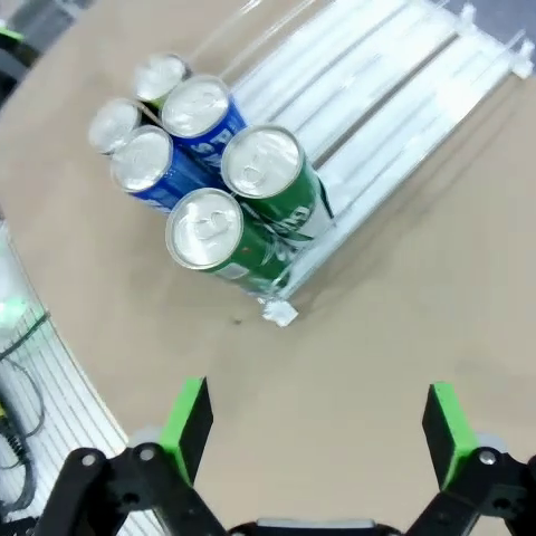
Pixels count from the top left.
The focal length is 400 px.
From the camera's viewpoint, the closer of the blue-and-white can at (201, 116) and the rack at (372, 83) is the blue-and-white can.
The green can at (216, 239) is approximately 4.4cm in width.
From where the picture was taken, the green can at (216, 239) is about 24.0cm away.
